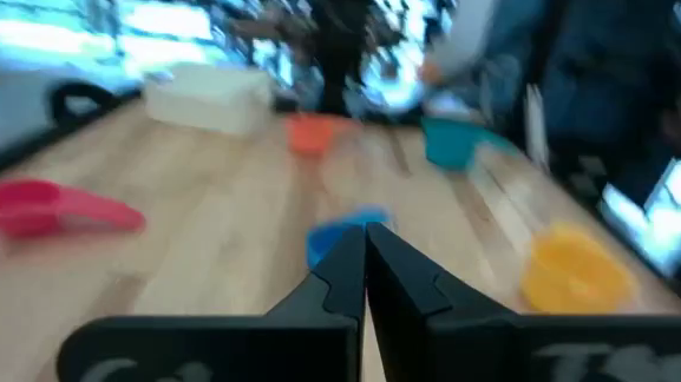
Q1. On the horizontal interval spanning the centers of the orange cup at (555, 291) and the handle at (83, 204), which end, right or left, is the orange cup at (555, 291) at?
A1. Right.

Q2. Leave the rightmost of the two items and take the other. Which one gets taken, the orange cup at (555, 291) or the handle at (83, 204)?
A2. The handle.

